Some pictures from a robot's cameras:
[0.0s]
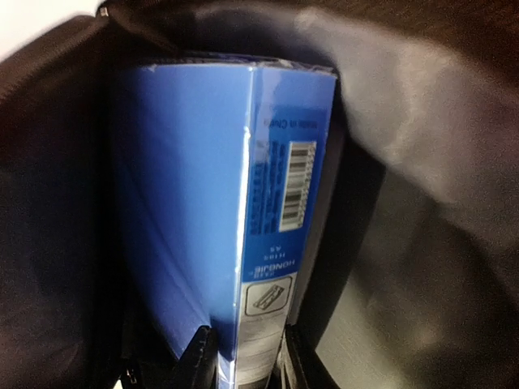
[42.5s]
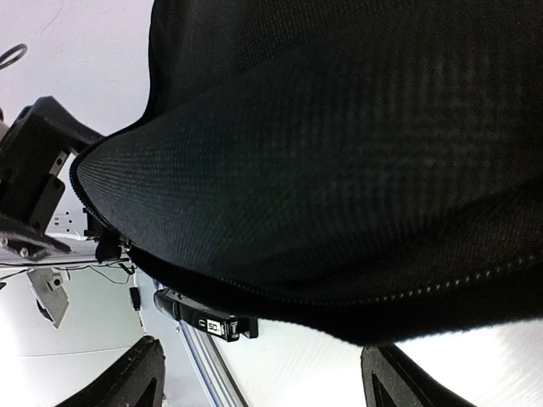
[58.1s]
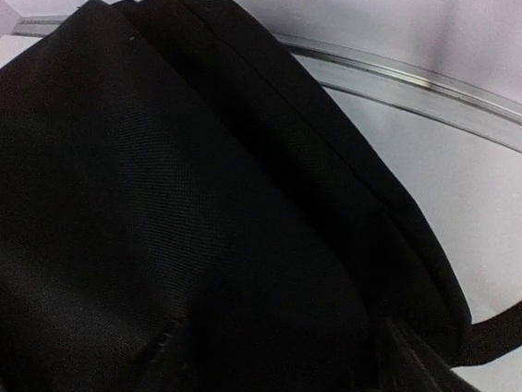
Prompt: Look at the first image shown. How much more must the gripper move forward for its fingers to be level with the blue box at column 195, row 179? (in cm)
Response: 0.8 cm

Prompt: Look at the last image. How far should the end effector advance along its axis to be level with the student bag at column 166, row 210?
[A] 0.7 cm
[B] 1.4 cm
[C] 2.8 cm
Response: [C]

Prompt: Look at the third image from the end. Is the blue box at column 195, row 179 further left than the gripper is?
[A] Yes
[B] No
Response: [A]

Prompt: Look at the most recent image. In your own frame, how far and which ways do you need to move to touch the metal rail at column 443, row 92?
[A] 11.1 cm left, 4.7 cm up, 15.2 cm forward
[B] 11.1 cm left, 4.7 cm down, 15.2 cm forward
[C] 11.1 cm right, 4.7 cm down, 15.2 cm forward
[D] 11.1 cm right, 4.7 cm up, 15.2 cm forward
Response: [D]

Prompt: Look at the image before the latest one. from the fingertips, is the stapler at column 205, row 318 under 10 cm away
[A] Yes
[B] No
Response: [B]

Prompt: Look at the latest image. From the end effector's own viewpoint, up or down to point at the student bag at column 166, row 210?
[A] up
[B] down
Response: [A]

